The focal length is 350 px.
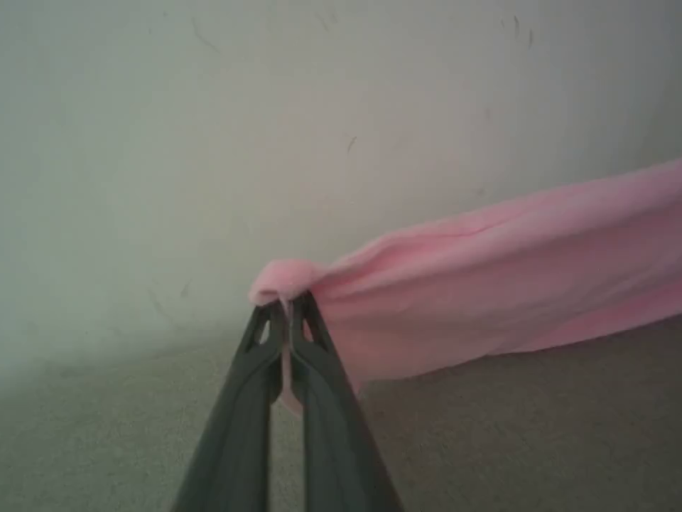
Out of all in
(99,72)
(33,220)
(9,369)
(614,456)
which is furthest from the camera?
(9,369)

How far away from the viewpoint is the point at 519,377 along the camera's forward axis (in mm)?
267

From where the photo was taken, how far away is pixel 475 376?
0.27 metres

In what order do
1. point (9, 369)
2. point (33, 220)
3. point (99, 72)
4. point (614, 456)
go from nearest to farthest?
point (614, 456), point (99, 72), point (33, 220), point (9, 369)

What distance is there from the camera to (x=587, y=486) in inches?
7.82

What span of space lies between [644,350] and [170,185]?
0.41m

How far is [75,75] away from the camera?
249 mm

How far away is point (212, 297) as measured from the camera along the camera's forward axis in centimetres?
40.1

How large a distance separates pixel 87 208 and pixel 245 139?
0.17m

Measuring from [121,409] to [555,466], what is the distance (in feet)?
0.99

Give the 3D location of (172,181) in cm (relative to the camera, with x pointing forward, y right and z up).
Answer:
(31.6, -16.0, 7.1)

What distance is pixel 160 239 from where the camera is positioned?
1.132ft

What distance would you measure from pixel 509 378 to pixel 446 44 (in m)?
0.28

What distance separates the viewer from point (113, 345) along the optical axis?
40.4 cm

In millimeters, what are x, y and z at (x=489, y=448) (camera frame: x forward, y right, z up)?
(222, 89, -116)

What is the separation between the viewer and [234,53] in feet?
0.90

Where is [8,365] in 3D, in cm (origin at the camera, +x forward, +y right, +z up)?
(38.0, -41.0, -13.8)

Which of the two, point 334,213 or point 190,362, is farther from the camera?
point 334,213

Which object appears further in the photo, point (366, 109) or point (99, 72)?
point (366, 109)

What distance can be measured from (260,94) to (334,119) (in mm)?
71

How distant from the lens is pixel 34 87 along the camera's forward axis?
245 millimetres

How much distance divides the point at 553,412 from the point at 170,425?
26.3 centimetres

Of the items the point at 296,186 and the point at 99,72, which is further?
the point at 296,186
